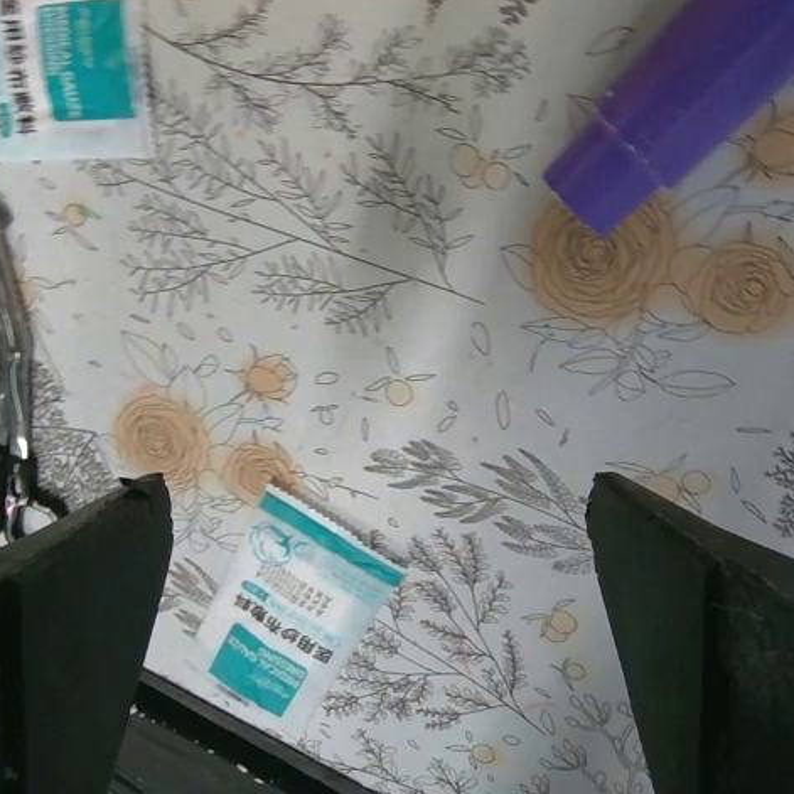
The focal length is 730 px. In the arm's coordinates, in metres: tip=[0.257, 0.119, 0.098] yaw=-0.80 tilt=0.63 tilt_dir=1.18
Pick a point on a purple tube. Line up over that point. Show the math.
Purple tube: pixel (745, 34)
Spot straight below the gripper: (464, 368)
Gap right in the image ≈ 0.068 m
Gap up in the image ≈ 0.092 m
Image right, in the arm's axes = (cos(yaw), sin(yaw)) = (cos(-0.80), sin(-0.80)) = (0.697, -0.717)
Image up, in the arm's axes = (-sin(yaw), cos(yaw)) = (0.717, 0.697)
Move = gap right × image right + gap up × image up = 0.068 × (0.697, -0.717) + 0.092 × (0.717, 0.697) = (0.113, 0.015) m
Target = tip + move = (0.257, 0.119) + (0.113, 0.015) = (0.370, 0.134) m
Length of the move = √(0.113² + 0.015²) = 0.114 m
Lined up before the move (within 0.02 m)? 0.114 ≥ 0.02, so no
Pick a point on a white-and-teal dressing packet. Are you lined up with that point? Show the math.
White-and-teal dressing packet: pixel (21, 53)
Spot straight below the gripper: (464, 368)
Gap right in the image ≈ -0.152 m
Gap up in the image ≈ 0.102 m
Image right, in the arm's axes = (cos(yaw), sin(yaw)) = (cos(-0.80), sin(-0.80)) = (0.697, -0.717)
Image up, in the arm's axes = (-sin(yaw), cos(yaw)) = (0.717, 0.697)
Move = gap right × image right + gap up × image up = -0.152 × (0.697, -0.717) + 0.102 × (0.717, 0.697) = (-0.033, 0.180) m
Target = tip + move = (0.257, 0.119) + (-0.033, 0.180) = (0.224, 0.299) m
Length of the move = √((-0.033)² + 0.180²) = 0.183 m
Lined up (within 0.02 m)? 0.183 ≥ 0.02, so no
